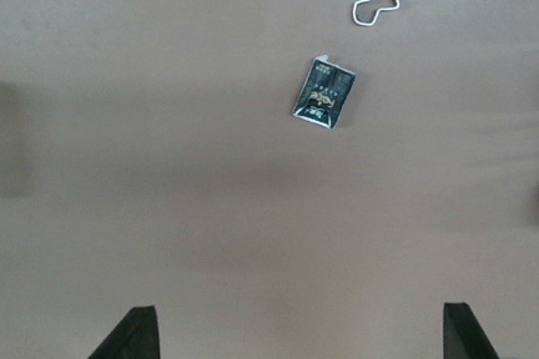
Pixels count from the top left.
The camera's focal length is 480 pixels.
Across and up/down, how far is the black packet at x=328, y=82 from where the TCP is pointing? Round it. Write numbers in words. right: one centimetre and up: eight centimetres
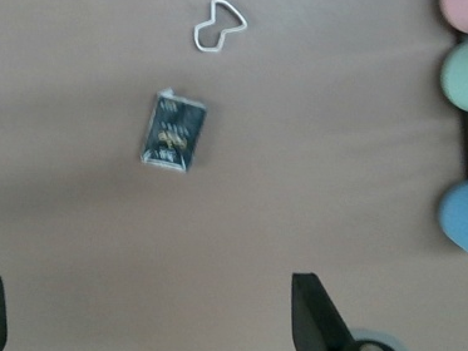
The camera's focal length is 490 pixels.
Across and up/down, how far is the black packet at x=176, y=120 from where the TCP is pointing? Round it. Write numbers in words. right: one centimetre and up: zero centimetres
